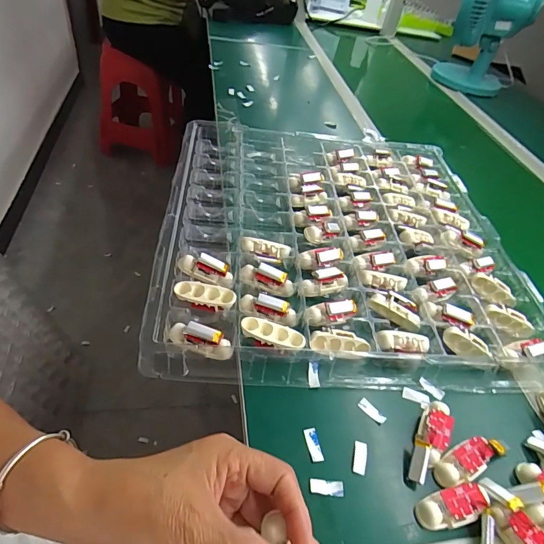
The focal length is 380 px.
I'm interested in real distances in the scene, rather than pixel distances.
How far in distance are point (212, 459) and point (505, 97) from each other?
1.28 metres

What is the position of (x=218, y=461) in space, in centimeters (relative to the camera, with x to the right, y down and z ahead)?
(-3.2, 11.4, 22.5)

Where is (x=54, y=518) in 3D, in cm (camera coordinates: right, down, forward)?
(-12.1, 13.8, 20.8)

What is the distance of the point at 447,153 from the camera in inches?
49.24

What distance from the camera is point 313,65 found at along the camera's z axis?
116.2cm

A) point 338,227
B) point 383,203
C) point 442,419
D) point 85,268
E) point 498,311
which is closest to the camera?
point 442,419

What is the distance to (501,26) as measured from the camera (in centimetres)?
99.8

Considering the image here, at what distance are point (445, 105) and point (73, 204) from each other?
4.813ft

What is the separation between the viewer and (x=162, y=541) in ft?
0.63

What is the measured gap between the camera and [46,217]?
1.57 m

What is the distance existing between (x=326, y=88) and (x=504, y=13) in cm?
48.9

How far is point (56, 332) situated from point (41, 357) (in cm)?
13.9

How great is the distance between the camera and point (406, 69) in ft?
4.48

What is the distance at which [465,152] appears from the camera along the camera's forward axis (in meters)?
1.25

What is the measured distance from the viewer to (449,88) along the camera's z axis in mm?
1074

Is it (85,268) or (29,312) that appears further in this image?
(85,268)

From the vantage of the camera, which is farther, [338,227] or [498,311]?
[338,227]

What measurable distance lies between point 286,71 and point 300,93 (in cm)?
8.6

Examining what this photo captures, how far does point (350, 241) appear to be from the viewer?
1.652 feet

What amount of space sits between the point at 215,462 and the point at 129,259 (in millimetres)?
1311

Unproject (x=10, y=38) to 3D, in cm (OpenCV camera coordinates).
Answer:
(-87.8, -78.4, 128.0)

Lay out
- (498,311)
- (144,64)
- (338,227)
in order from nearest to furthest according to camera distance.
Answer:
(498,311), (338,227), (144,64)
